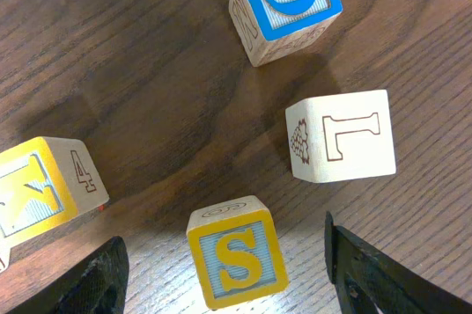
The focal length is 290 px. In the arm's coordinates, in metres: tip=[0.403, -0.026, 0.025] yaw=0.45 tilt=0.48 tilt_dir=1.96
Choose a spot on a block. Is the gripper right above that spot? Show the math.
Block: at (230, 230)
Spot straight below the gripper: (220, 256)
Offset right in the image ~ 0.003 m
Offset up in the image ~ 0.009 m
Image right, in the arm's axes = (cos(yaw), sin(yaw)) = (cos(0.45), sin(0.45)) = (0.900, 0.435)
Image up, in the arm's axes = (-sin(yaw), cos(yaw)) = (-0.435, 0.900)
Move = offset right * image right + offset up * image up = 0.003 * (0.900, 0.435) + 0.009 * (-0.435, 0.900) = (-0.001, 0.009) m
New position = tip + move = (0.403, -0.026) + (-0.001, 0.009) = (0.402, -0.017) m
Length of the move = sqrt((-0.001)**2 + 0.009**2) = 0.009 m
Lined up (within 0.02 m)? 0.009 < 0.02, so yes
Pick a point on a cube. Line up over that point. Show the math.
Cube: at (34, 186)
Spot straight below the gripper: (220, 256)
Offset right in the image ~ -0.062 m
Offset up in the image ~ 0.023 m
Image right, in the arm's axes = (cos(yaw), sin(yaw)) = (cos(0.45), sin(0.45)) = (0.900, 0.435)
Image up, in the arm's axes = (-sin(yaw), cos(yaw)) = (-0.435, 0.900)
Move = offset right * image right + offset up * image up = -0.062 * (0.900, 0.435) + 0.023 * (-0.435, 0.900) = (-0.066, -0.006) m
New position = tip + move = (0.403, -0.026) + (-0.066, -0.006) = (0.337, -0.032) m
Length of the move = sqrt((-0.066)**2 + (-0.006)**2) = 0.066 m
Lined up before moving (within 0.02 m)? 0.066 >= 0.02, so no
